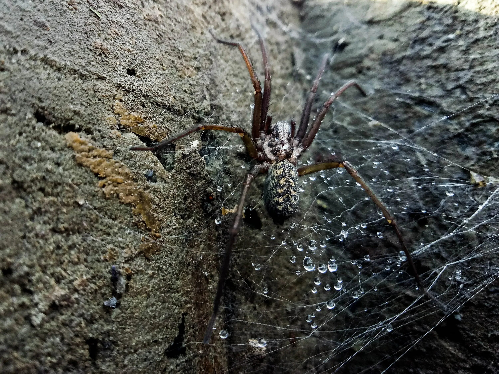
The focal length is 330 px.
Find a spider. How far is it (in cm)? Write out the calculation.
Position in the image: (280, 162)
Edges: (255, 30), (293, 214)
Size in pixels = sqrt((293 - 255)**2 + (214 - 30)**2) = 188 px
Physical size ~ 3.5 cm
Depth = focal length * physical size / size in pixels = 330 * 3.5 / 188 = 6.1 cm
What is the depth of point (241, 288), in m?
0.056
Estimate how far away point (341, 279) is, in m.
0.058
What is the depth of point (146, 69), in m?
0.053
